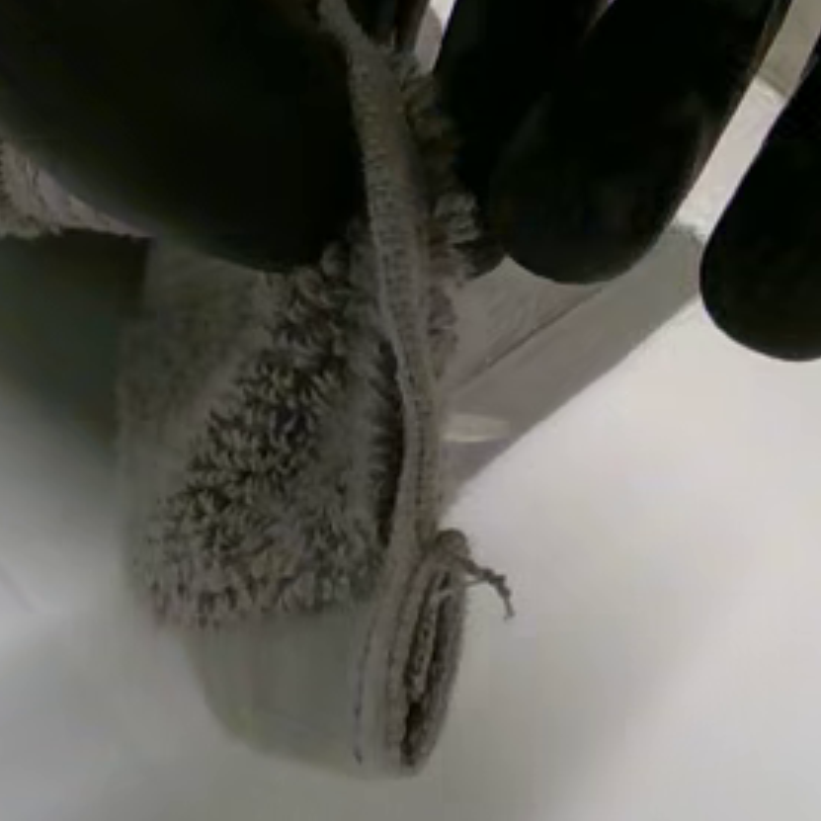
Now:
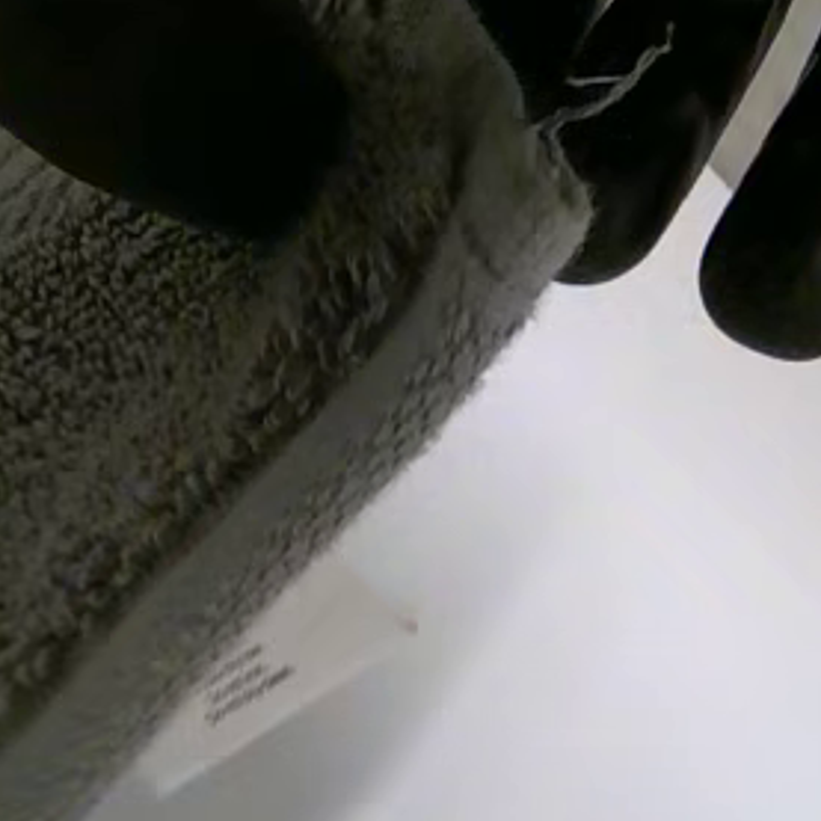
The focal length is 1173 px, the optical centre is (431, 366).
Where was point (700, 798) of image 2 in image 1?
out of view
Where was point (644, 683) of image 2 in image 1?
out of view
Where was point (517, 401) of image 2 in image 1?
[747, 414]
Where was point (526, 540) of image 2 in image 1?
[774, 547]
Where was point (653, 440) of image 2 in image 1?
out of view
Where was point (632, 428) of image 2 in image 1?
out of view
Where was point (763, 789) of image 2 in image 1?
out of view
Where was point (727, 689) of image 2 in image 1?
out of view
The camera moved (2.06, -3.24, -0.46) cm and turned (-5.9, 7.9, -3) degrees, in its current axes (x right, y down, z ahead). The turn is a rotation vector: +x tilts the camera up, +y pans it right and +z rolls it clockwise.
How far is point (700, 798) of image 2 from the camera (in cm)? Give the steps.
Match in image 1: out of view, so can't triangulate
Depth by eye ≈ 32.8 cm
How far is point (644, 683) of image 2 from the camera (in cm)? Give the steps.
Match in image 1: out of view, so can't triangulate
Depth by eye ≈ 34.4 cm
